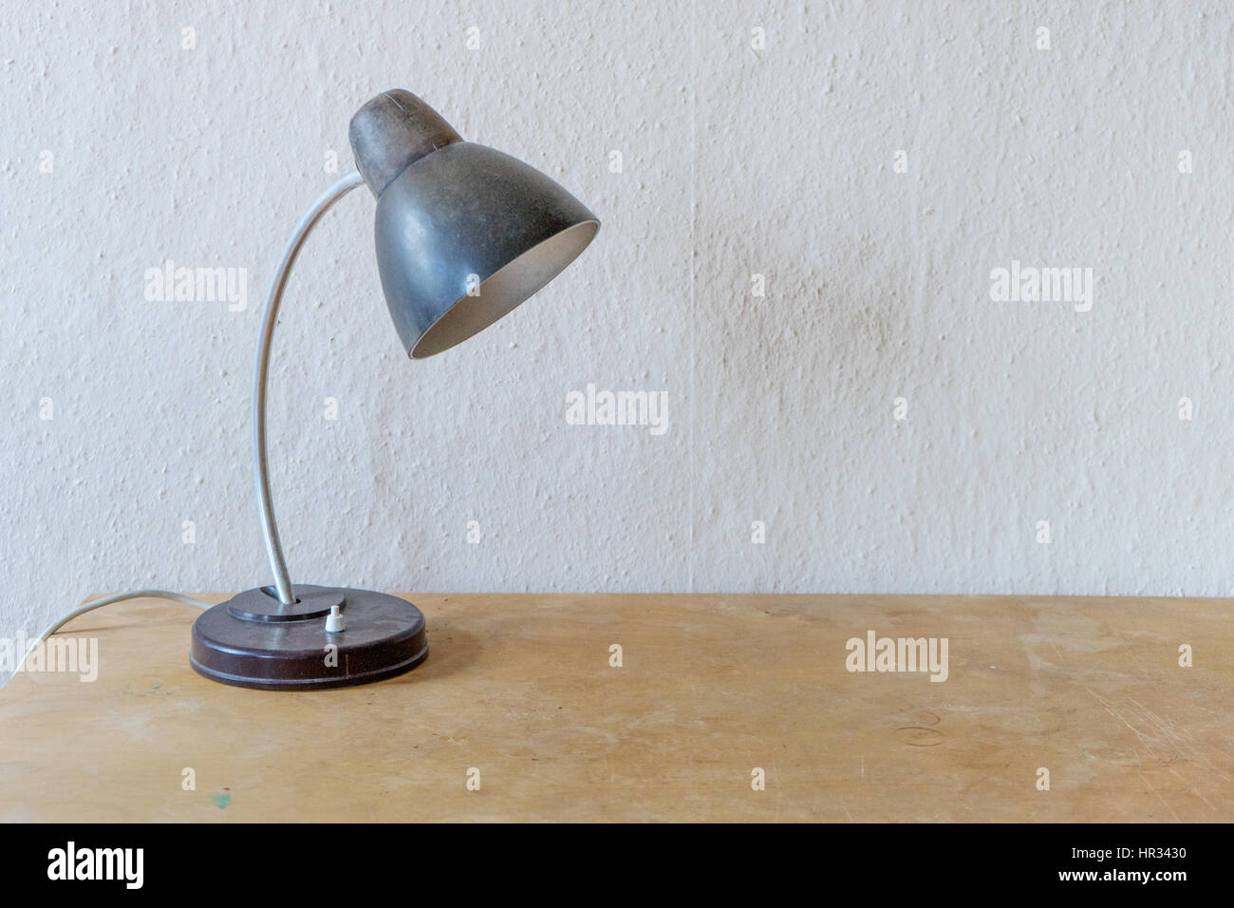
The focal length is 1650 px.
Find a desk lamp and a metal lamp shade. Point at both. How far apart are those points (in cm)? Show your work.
Desk lamp: pixel (436, 303), depth ≈ 99.3 cm
Metal lamp shade: pixel (457, 224), depth ≈ 98.4 cm
Difference across the image ≈ 4.8 cm
Depth difference = 99.3 − 98.4 = 0.9 cm
Total distance = √(difference across the image² + depth difference²) = √(4.8² + 0.9²) = 4.9 cm
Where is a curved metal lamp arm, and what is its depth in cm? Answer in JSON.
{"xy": [264, 368], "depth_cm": 113.4}
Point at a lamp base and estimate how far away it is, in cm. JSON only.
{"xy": [305, 639], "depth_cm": 106.5}
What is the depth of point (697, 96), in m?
1.254
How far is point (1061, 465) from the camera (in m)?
1.284
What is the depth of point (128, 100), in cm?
125.1
